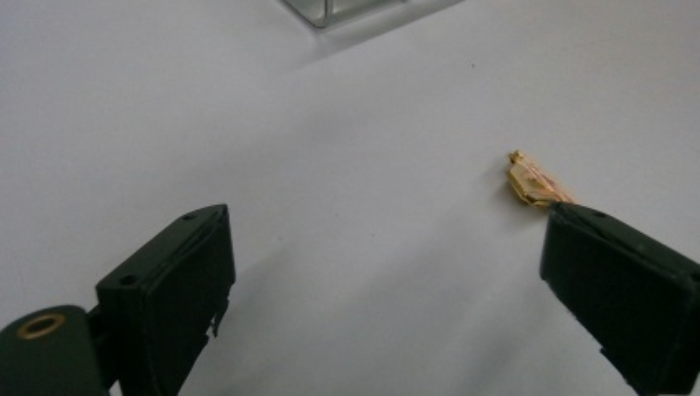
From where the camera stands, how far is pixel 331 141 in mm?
149

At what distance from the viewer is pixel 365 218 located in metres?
0.131

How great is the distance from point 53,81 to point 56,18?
4.9 cm

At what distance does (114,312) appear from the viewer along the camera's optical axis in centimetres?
5.9

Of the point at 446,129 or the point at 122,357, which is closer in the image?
the point at 122,357

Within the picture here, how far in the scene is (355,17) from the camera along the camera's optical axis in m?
0.196

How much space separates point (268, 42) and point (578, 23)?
180 mm

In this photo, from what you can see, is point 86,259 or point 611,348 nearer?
point 611,348

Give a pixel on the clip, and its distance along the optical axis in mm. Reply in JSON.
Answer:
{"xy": [535, 182], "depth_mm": 135}

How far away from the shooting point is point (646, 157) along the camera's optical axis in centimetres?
15.6

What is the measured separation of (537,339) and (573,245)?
4.7 cm

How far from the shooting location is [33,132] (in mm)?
142

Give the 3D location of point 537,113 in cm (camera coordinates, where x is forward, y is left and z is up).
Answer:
(16.7, -8.7, 4.0)

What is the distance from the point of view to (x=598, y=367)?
0.357ft

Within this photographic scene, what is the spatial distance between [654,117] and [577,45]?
0.189 feet

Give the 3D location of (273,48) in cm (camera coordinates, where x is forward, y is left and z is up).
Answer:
(17.8, 3.8, 7.5)

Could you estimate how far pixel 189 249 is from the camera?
0.235 ft

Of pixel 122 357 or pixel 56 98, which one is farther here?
pixel 56 98
